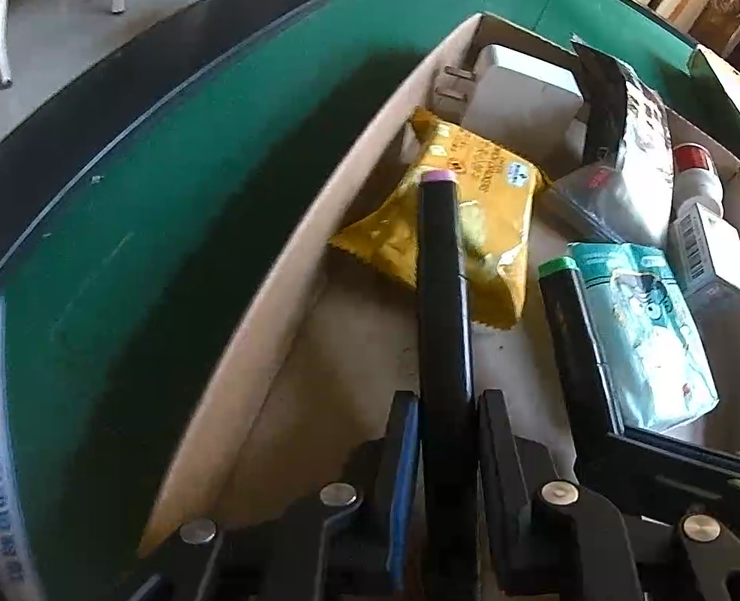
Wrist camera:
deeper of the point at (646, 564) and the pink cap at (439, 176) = pink cap at (439, 176)
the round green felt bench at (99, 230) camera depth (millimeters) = 150
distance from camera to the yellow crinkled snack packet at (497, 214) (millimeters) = 152
